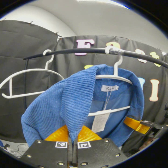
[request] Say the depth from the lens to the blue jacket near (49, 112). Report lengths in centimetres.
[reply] approx. 12.5 cm
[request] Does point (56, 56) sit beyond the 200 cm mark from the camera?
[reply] no
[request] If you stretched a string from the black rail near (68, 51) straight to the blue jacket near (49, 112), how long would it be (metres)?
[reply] approx. 0.219 m
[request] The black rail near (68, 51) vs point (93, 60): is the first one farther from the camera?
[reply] no
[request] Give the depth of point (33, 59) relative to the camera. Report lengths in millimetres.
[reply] approx. 802 mm
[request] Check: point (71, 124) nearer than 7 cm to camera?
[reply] no
